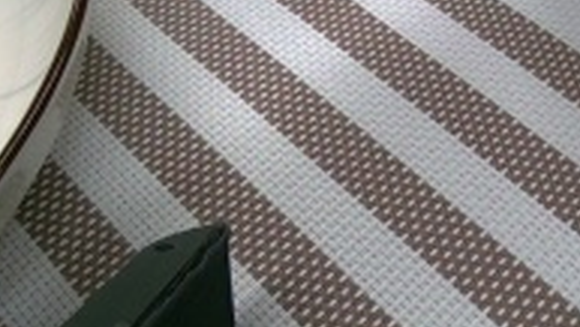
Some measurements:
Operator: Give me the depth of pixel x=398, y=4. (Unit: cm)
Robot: Pixel x=398, y=4 sits 14.4 centimetres from the camera.
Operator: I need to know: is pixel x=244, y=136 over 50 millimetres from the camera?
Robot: Yes
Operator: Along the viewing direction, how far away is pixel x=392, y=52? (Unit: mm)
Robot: Seen from the camera, pixel x=392, y=52 lies at a depth of 136 millimetres.
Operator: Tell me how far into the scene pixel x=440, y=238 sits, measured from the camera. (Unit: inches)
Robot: Along the camera's viewing axis, pixel x=440, y=238 is 4.3 inches out.
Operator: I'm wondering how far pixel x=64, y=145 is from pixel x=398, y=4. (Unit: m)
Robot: The 3D distance between pixel x=398, y=4 and pixel x=64, y=145 comes to 0.073 metres.
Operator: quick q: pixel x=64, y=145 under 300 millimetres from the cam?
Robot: Yes
